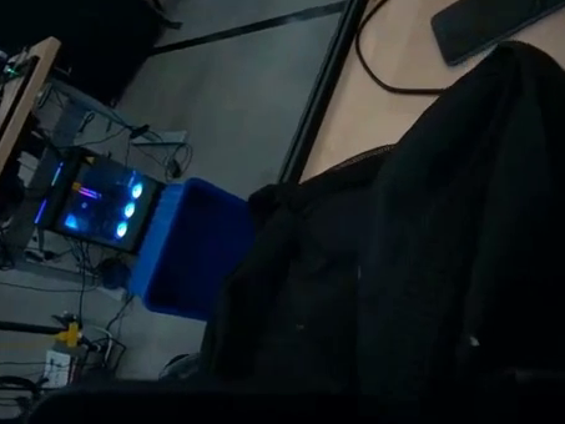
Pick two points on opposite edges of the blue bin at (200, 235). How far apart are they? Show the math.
Physical span ≈ 46.4 cm
Edge pixels: (168, 313), (218, 188)
Apparent span = sqrt((218 - 168)^2 + (313 - 188)^2) = 135 px
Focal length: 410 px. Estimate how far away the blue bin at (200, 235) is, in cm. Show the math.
Depth = focal length * physical span / apparent span = 410 * 46.4 / 135 = 140.9 cm
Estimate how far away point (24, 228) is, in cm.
229.1
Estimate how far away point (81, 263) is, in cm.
249.0
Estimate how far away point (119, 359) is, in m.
2.29
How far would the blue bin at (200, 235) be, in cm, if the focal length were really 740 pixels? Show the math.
Depth = focal length * physical span / apparent span = 740 * 46.4 / 135 = 254.3 cm
